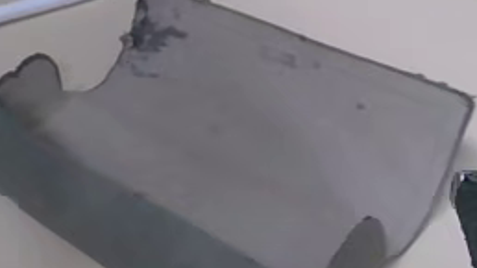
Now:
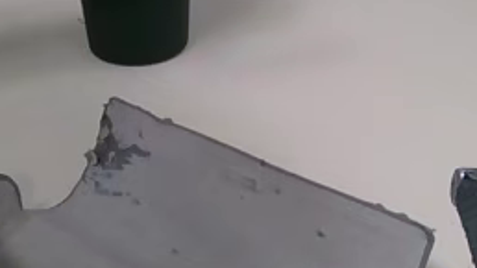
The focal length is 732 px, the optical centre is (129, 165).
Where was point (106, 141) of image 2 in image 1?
[142, 24]
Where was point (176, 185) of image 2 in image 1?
[213, 64]
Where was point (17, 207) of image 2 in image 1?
[57, 88]
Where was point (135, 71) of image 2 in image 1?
out of view
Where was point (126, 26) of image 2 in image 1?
out of view
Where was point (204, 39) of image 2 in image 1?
out of view
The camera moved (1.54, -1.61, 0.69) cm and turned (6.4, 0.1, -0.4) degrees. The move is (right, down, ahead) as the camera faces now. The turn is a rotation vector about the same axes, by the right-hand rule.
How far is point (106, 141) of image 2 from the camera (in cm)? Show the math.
Same point in image 1: (142, 24)
Lens distortion: small
Without the rotation = (142, 24) rotated by (-6.4, -0.1, 0.4) degrees = (141, 107)
Parallax in x = 141 - 106 = 35 px
Pixels from centre = 141 - 129 = 12 px
Depth = (focal length × move right - pixels from centre × move ahead) / parallax = (732 × 1.54 - 12 × 0.69) / 35 = (1127.28 - 8.28) / 35 = 1119 / 35 = 32.0 cm
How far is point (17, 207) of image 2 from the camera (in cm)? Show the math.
Same point in image 1: (57, 88)
Lens distortion: small
Without the rotation = (57, 88) rotated by (-6.4, -0.1, 0.4) degrees = (56, 170)
Parallax in x = 56 - 17 = 39 px
Pixels from centre = 56 - 129 = -73 px
Depth = (focal length × move right - pixels from centre × move ahead) / parallax = (732 × 1.54 - (-73) × 0.69) / 39 = (1127.28 - (-50.37)) / 39 = 1177.65 / 39 = 30.2 cm
